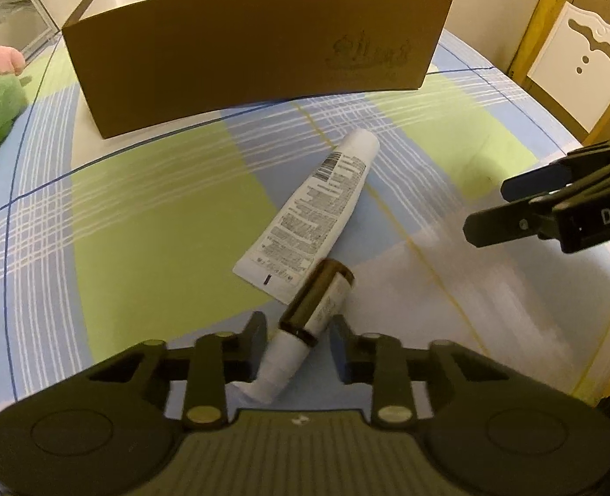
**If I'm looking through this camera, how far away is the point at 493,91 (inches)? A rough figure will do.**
Approx. 14 inches

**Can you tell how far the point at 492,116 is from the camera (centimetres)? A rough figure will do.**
Approx. 32 centimetres

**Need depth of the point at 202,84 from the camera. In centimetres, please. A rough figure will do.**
Approx. 24 centimetres

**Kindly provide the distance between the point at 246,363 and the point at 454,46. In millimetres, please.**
Approx. 554 millimetres

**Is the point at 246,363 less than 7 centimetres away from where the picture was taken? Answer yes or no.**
No

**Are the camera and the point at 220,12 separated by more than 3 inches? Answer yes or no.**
Yes

